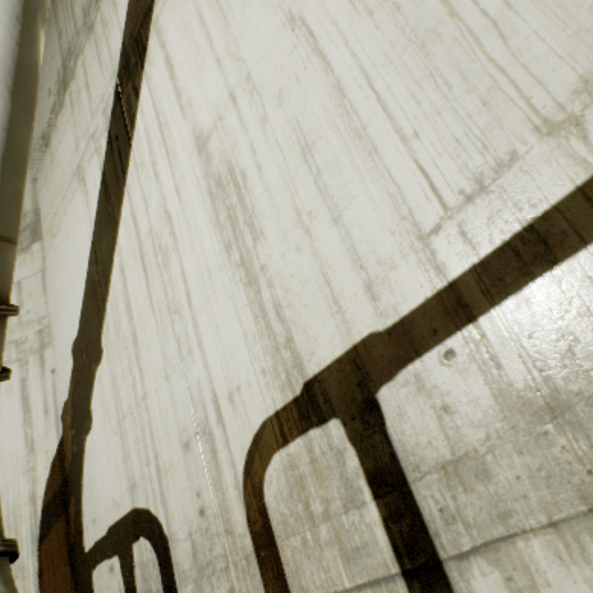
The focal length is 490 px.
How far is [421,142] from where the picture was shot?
209 cm

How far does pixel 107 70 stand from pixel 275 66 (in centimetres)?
292

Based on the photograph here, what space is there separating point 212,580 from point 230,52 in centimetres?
325

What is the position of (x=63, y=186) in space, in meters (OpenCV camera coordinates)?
(-2.71, -1.23, 5.70)

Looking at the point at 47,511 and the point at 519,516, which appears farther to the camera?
the point at 47,511

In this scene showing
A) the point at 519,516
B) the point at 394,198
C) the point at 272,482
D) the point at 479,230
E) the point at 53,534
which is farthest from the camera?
the point at 53,534

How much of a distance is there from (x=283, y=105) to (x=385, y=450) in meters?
1.93

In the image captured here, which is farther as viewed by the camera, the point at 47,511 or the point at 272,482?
the point at 47,511

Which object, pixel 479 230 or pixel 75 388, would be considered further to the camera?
pixel 75 388

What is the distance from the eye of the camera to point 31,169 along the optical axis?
6742mm

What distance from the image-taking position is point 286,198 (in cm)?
267

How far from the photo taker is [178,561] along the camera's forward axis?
2.83m

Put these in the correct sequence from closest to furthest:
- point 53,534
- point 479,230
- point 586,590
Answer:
point 586,590, point 479,230, point 53,534

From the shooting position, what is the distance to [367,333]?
2106 millimetres

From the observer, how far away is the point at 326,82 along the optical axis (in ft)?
8.51

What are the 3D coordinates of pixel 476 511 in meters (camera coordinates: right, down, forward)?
(0.61, 0.74, 1.62)

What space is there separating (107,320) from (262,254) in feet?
6.99

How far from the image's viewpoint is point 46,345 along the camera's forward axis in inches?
206

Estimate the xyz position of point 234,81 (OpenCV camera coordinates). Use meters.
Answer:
(-0.40, -1.32, 3.24)

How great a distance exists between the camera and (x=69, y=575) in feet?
12.9

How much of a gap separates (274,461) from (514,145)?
5.56 feet

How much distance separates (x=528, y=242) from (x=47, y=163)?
6253mm

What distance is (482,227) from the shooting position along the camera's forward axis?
183cm
